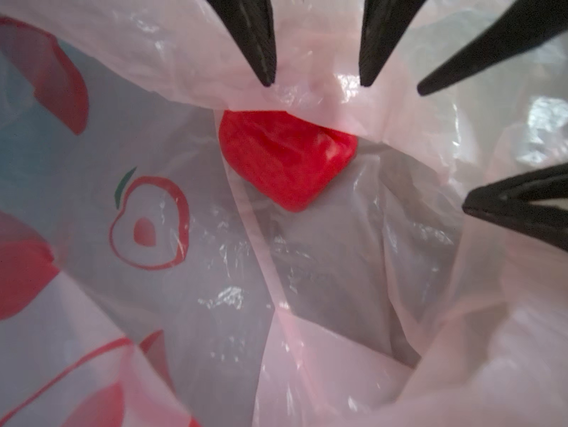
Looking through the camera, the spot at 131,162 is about 7.2 in away.
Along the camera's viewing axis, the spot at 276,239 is 6.7 in out.
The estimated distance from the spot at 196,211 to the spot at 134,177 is 2.0 in.
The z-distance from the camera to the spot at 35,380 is 7.3 in.
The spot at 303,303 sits 6.5 in from the camera.
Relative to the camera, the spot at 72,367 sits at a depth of 7.2 in.
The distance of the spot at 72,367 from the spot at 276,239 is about 6.5 in.
